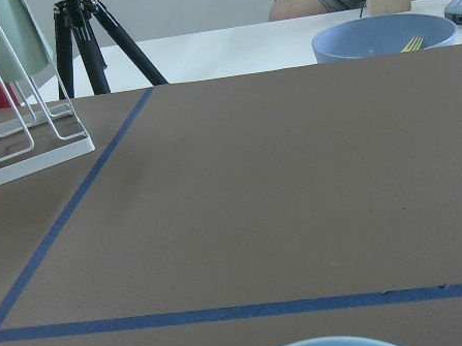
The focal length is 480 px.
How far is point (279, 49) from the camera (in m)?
0.98
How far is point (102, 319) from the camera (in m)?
0.28
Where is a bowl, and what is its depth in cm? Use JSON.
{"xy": [377, 35], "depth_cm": 72.9}
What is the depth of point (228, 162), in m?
0.41
